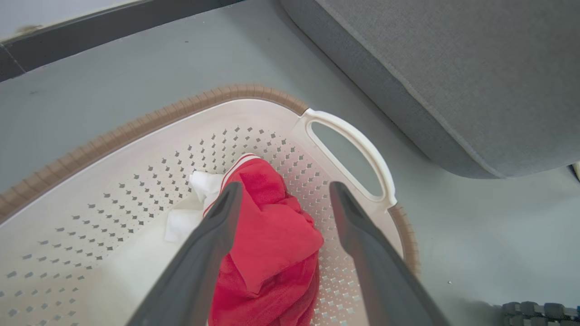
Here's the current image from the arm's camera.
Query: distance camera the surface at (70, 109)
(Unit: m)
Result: The surface at (70, 109) sits about 0.262 m away.
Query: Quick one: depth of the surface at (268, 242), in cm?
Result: That's 17.6 cm.
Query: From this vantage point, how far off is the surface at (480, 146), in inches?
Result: Close to 12.5 in.
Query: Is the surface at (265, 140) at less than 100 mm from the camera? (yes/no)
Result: no
